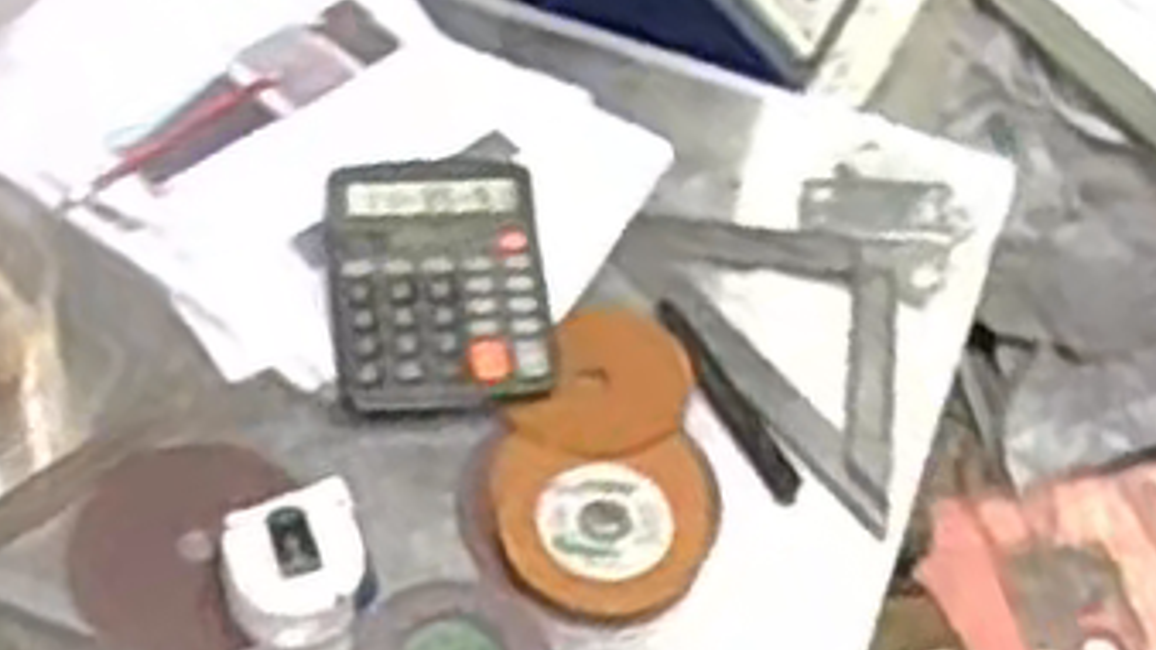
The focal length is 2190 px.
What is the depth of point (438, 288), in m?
1.156
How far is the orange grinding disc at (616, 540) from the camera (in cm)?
109.6
